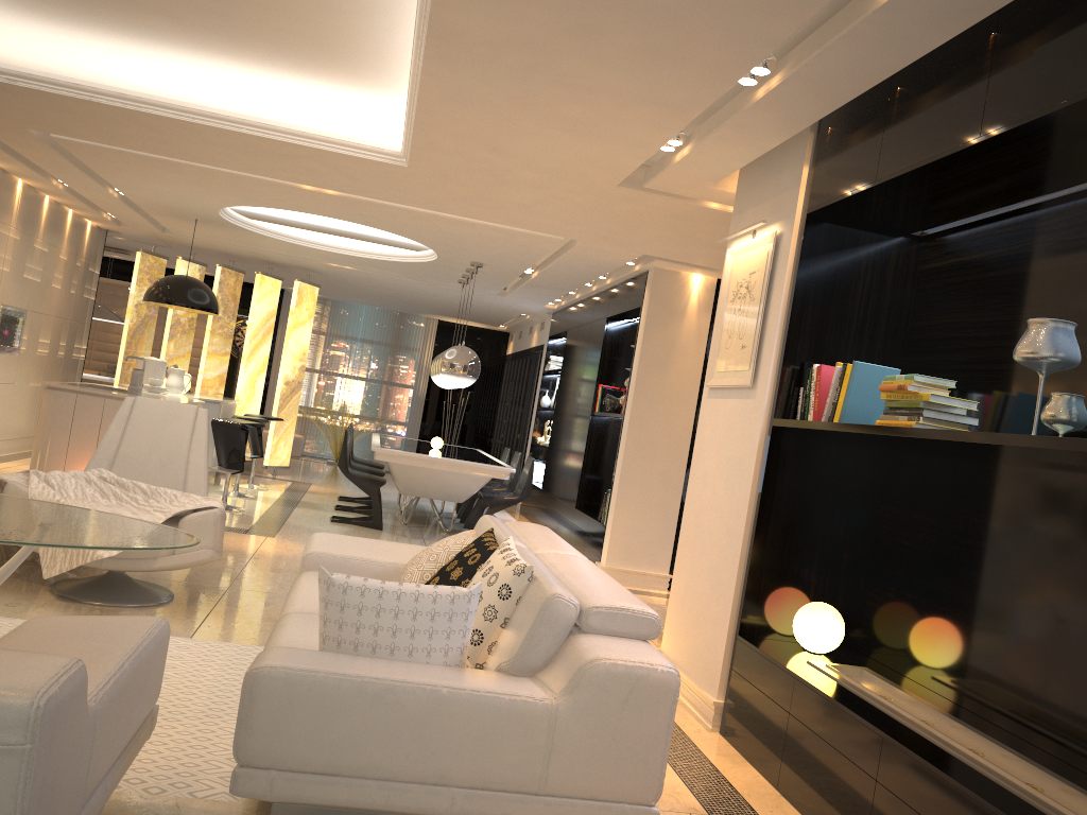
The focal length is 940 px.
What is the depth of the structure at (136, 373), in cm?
803.3
